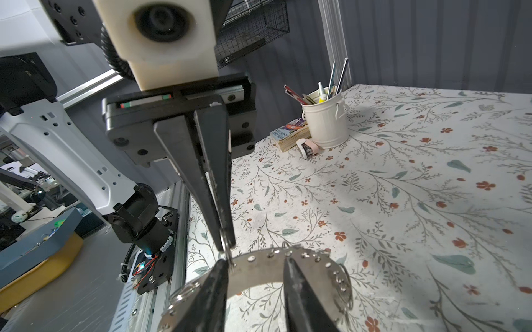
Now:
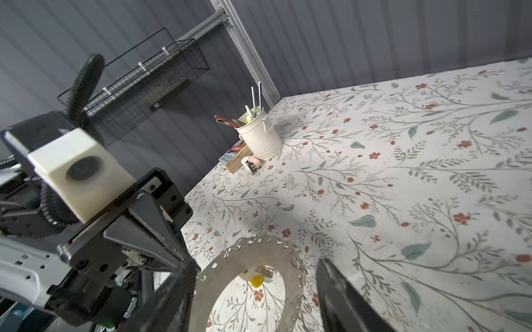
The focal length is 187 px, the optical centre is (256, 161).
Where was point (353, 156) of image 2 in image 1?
[450, 177]
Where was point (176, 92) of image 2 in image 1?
[249, 50]
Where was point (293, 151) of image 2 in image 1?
[361, 148]
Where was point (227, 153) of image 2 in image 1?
[280, 129]
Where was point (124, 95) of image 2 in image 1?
hidden
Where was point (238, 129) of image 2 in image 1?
[305, 107]
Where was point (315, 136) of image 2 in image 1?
[395, 138]
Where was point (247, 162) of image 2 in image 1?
[303, 144]
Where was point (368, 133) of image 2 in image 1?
[479, 155]
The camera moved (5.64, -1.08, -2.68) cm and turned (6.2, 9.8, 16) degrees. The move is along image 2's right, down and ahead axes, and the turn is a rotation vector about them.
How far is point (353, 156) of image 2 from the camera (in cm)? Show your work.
Same point in image 1: (450, 177)
Lens distortion: small
With the camera's turn undone = (450, 177) rotated by (-6.2, -9.8, -16) degrees = (393, 151)
Disparity in x = 393 − 353 = 40 px
Pixels from centre = 393 − 256 = 137 px
Depth = (focal length × move right − pixels from centre × move ahead) / disparity = (187 × 5.64 − 137 × (-2.68)) / 40 = (1054.68 − (-367.16)) / 40 = 1421.84 / 40 = 35.5 cm
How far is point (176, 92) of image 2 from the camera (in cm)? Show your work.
Same point in image 1: (249, 50)
Lens distortion: small, but non-square pixels can throw off triangulation
Depth by eye ≈ 53.7 cm
